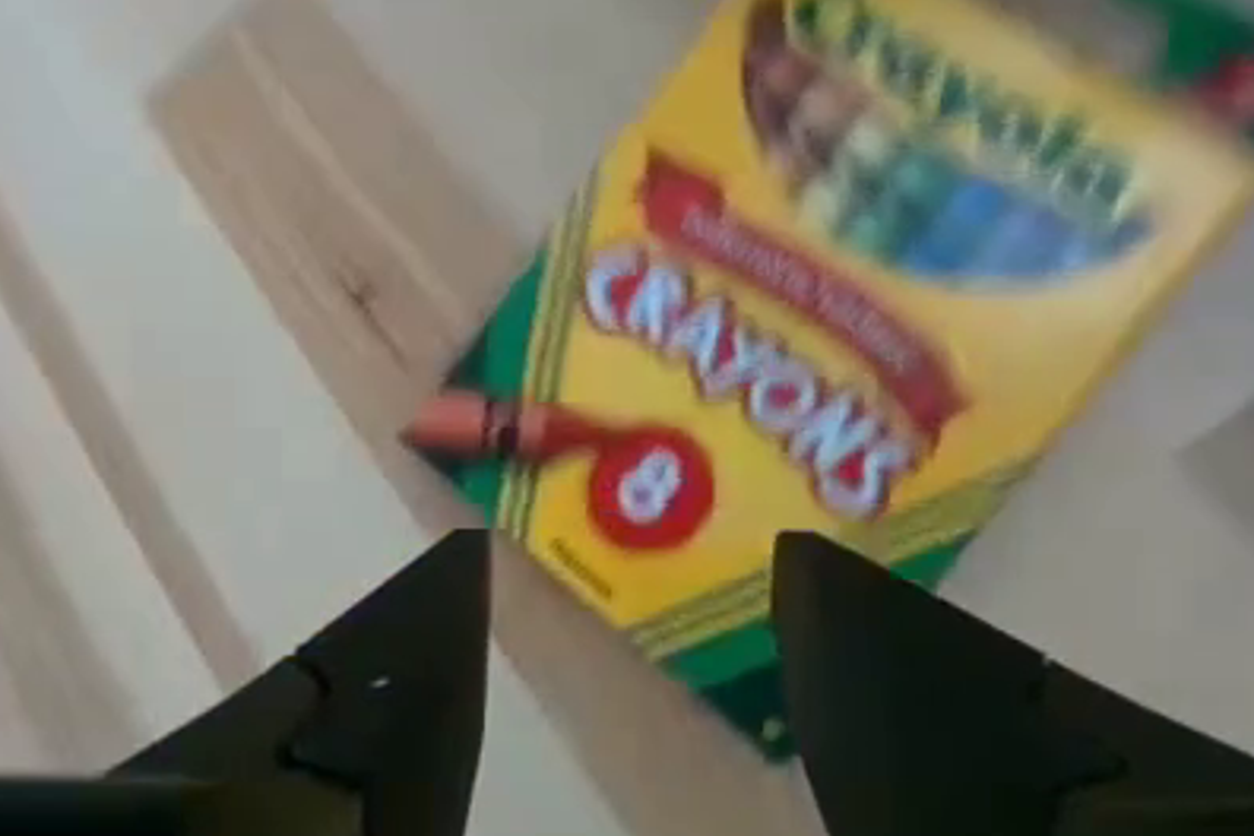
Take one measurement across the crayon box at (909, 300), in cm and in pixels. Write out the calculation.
True size ≈ 7.5 cm
Opposite edges: (659, 94), (1062, 426)
Size in pixels = √((1062 - 659)² + (426 - 94)²) = 522 px
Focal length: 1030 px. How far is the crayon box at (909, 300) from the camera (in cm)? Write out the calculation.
Distance = focal length · true size / size in pixels = 1030 · 7.5 / 522 = 14.8 cm
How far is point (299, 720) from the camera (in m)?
0.06
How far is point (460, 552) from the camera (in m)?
0.10
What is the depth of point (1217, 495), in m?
0.13
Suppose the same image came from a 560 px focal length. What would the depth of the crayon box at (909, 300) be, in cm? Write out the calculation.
Distance = focal length · true size / size in pixels = 560 · 7.5 / 522 = 8.0 cm
